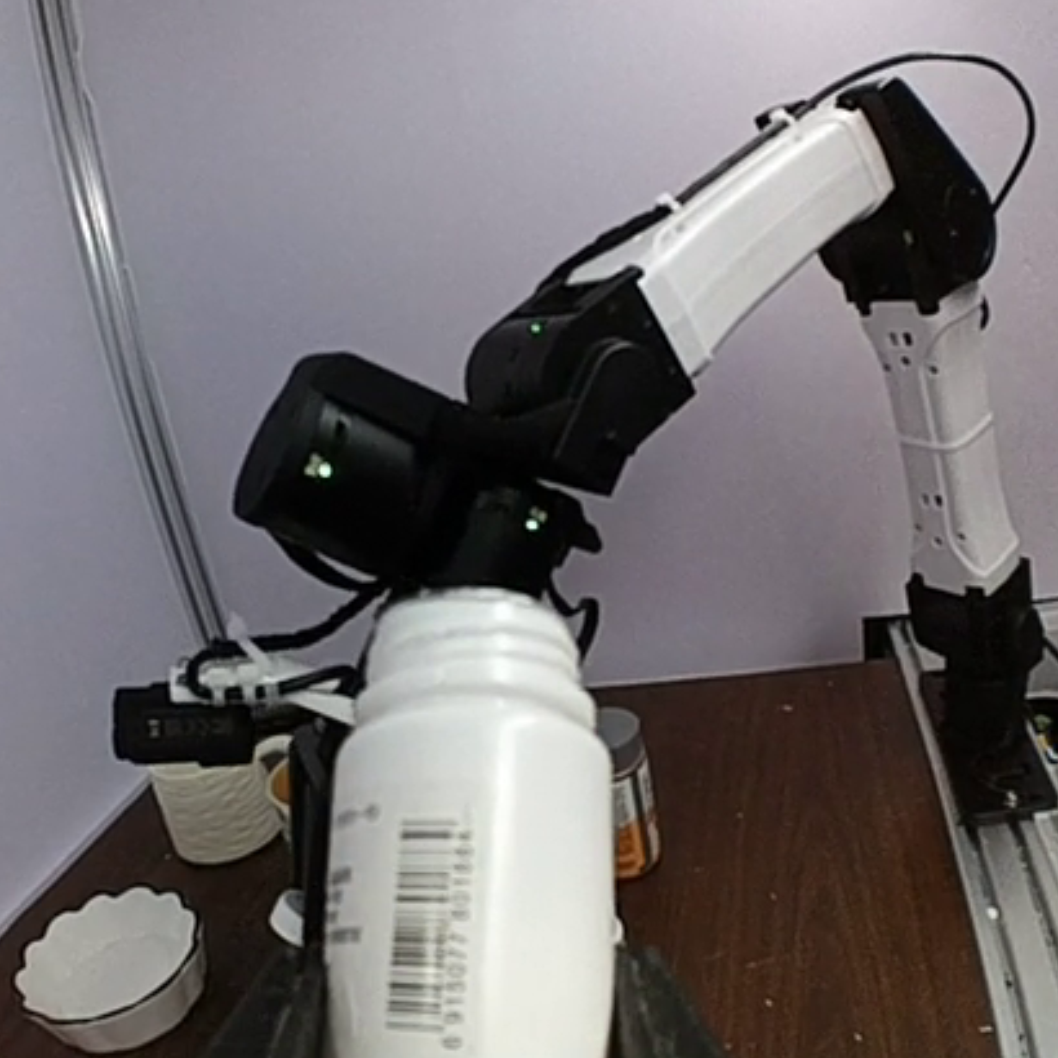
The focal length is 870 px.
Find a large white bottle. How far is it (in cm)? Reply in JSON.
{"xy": [470, 819], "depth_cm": 8.2}
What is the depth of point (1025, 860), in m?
0.43
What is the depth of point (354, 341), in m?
0.83
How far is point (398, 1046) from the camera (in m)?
0.07
